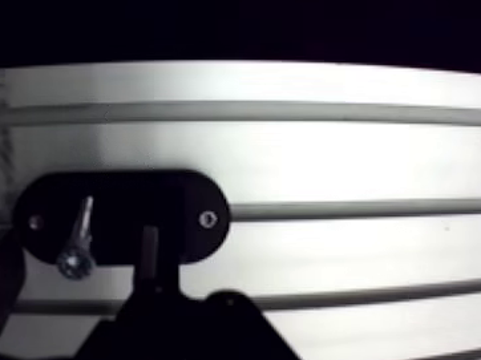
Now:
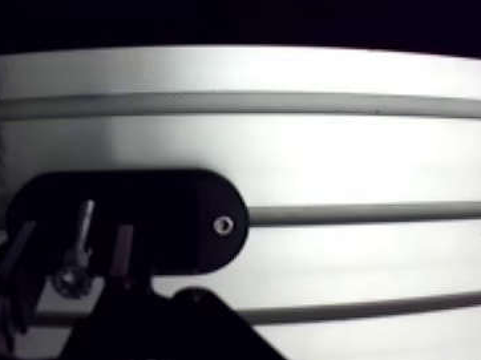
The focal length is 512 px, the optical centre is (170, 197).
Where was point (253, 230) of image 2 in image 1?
[234, 224]
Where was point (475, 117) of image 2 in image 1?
[437, 123]
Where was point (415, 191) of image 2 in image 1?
[382, 190]
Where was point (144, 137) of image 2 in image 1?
[138, 141]
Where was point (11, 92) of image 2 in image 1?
[19, 101]
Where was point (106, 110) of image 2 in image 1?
[106, 118]
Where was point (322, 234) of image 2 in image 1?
[297, 228]
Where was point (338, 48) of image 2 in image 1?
[310, 62]
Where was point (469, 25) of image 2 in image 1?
[431, 40]
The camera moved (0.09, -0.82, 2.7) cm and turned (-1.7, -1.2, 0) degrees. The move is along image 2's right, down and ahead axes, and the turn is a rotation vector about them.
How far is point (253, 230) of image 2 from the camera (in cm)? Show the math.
In image 1: (234, 224)
Lens distortion: small
Without the rotation = (234, 224) rotated by (1.7, 1.2, 0) degrees = (245, 209)
Disparity in y = 209 - 230 = -21 px
Pixels from centre = 209 - 197 = 12 px
Depth = (focal length × move down - pixels from centre × move ahead) / disparity = (512 × (-0.82) - 12 × 2.7) / (-21) = (-419.84 - 32.4) / (-21) = -452.24 / (-21) = 21.5 cm
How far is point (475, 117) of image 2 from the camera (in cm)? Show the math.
In image 1: (437, 123)
Lens distortion: too large to triangulate
Depth by eye ≈ 21.3 cm
